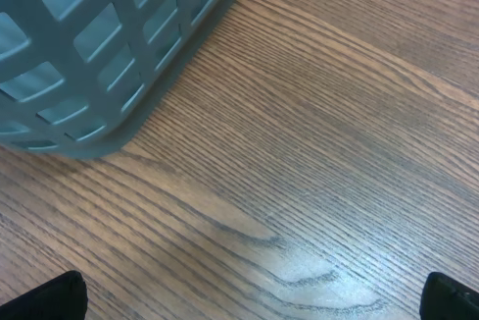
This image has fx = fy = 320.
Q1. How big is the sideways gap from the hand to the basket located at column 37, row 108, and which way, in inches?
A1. left 3.2

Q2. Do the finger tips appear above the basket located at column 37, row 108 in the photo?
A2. no

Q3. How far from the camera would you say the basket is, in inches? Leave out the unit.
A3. 4.9

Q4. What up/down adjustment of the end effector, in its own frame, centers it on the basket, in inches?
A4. up 1.7

